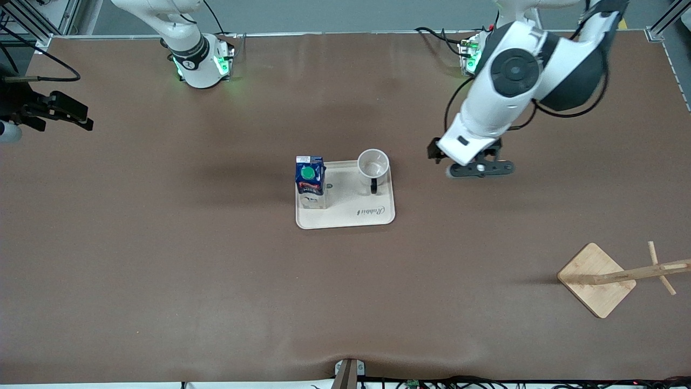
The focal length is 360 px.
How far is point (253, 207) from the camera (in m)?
1.125
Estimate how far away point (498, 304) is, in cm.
100.5
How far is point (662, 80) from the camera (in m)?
1.272
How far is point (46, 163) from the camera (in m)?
1.187
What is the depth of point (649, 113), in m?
1.224
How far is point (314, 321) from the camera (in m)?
0.999
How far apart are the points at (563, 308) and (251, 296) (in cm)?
88.2
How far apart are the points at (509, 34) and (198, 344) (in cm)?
103.0
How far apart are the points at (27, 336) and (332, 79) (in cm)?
120.6
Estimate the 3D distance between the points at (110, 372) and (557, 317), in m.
1.237
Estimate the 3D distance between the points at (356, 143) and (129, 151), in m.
0.765
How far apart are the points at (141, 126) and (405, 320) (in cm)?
108.5
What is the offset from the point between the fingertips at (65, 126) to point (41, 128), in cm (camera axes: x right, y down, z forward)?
-4.2, 0.6, -0.3
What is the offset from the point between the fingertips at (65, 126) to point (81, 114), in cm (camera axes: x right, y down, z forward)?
7.0, -1.0, -5.4
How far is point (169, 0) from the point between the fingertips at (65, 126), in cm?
46.5
